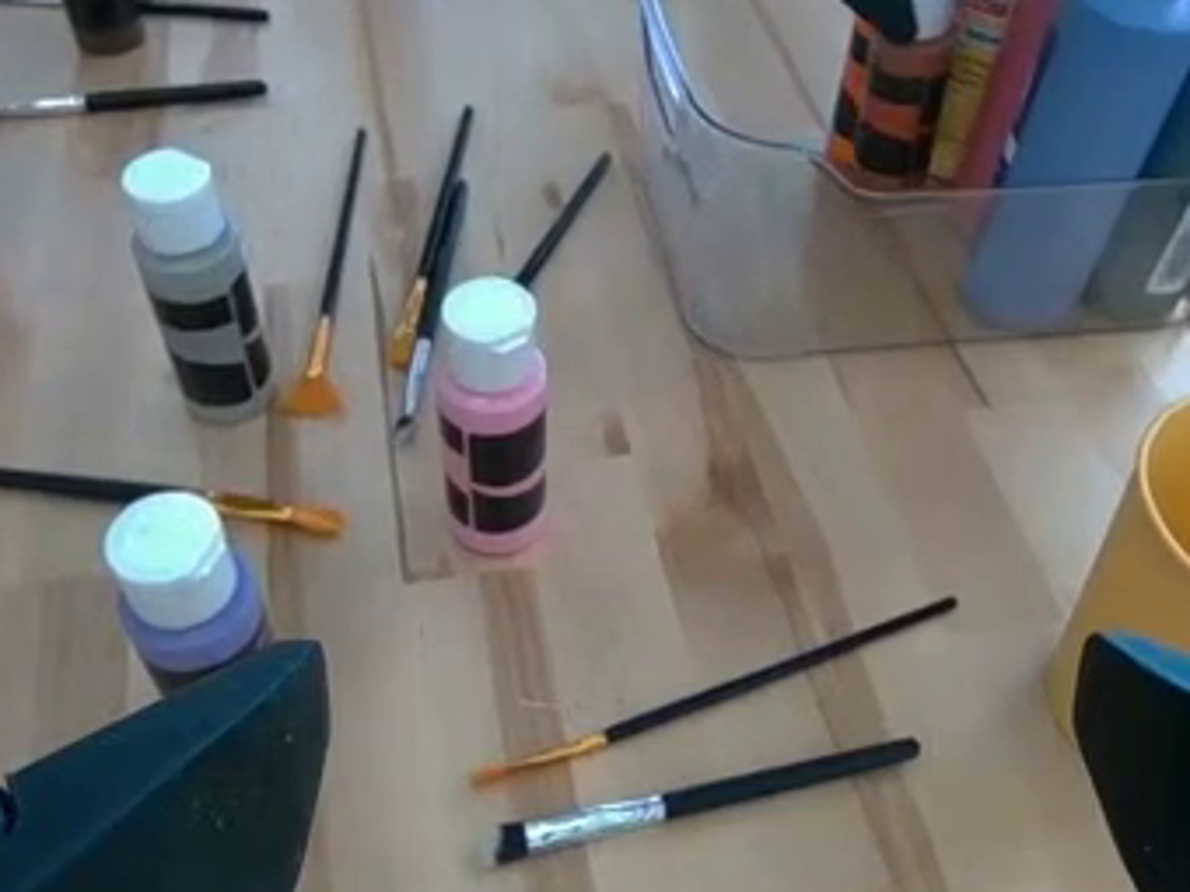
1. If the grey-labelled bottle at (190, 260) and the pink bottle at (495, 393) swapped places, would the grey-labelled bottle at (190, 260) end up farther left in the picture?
no
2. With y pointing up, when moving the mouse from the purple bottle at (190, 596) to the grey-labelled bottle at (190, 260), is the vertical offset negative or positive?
positive
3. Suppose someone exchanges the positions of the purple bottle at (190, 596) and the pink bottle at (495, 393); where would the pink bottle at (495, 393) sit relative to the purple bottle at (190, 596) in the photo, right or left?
left
